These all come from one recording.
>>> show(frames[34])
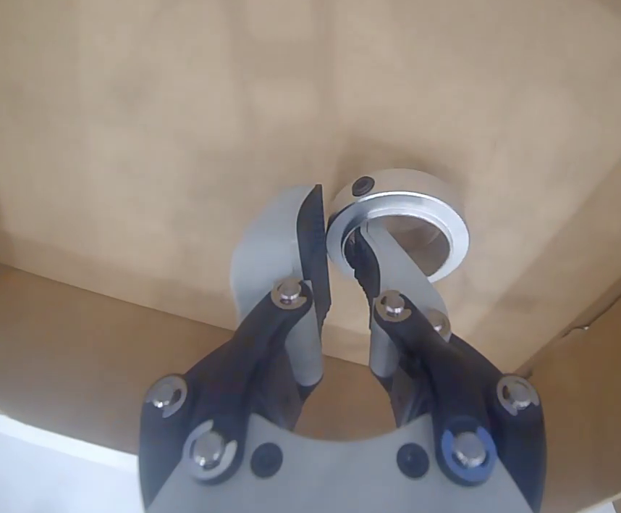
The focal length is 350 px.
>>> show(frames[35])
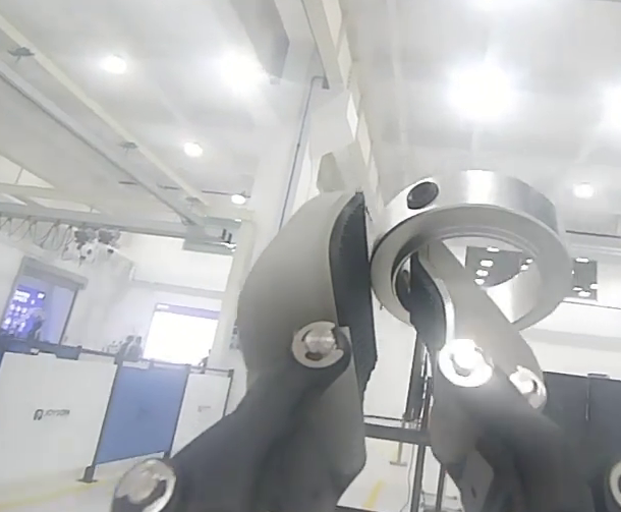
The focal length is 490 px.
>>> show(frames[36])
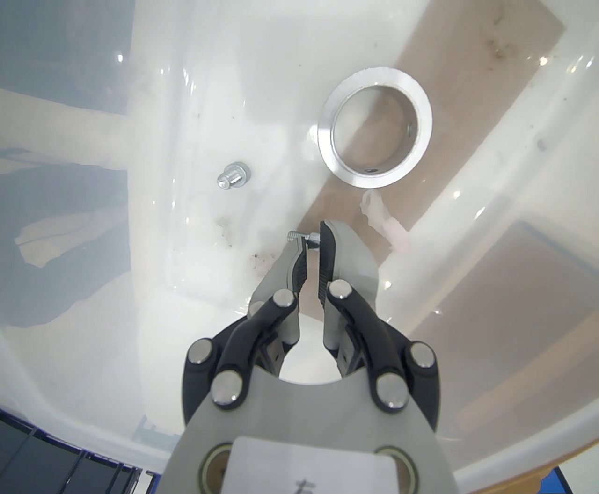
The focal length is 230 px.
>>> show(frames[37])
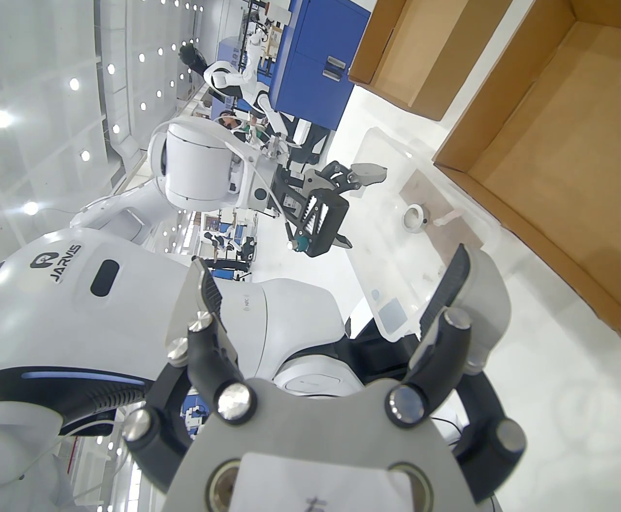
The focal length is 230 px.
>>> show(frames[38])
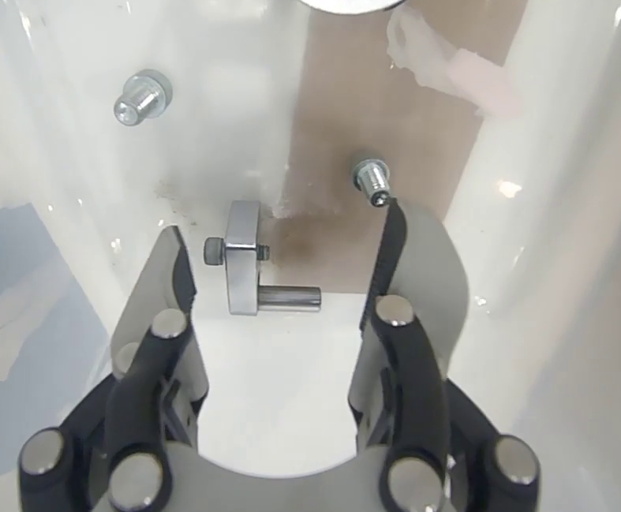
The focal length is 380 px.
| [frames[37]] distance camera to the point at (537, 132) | 257 millimetres. |
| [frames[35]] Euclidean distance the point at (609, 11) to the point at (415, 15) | 2105 millimetres. |
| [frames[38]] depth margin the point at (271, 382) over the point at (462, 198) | 67 millimetres. |
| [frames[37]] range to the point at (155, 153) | 265 millimetres. |
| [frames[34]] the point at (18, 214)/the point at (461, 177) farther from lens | The point at (18, 214). |
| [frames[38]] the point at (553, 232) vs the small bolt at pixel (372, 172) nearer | The small bolt at pixel (372, 172). |
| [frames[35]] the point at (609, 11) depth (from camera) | 4560 millimetres. |
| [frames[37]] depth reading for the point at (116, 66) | 3469 millimetres. |
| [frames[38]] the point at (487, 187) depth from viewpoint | 144 millimetres. |
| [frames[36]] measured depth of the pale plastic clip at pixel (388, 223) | 137 millimetres. |
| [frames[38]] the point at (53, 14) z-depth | 87 millimetres. |
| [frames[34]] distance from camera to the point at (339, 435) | 171 millimetres. |
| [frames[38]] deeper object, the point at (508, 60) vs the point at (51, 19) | The point at (508, 60). |
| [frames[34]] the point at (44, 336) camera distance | 171 millimetres. |
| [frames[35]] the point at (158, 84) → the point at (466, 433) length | 6561 millimetres. |
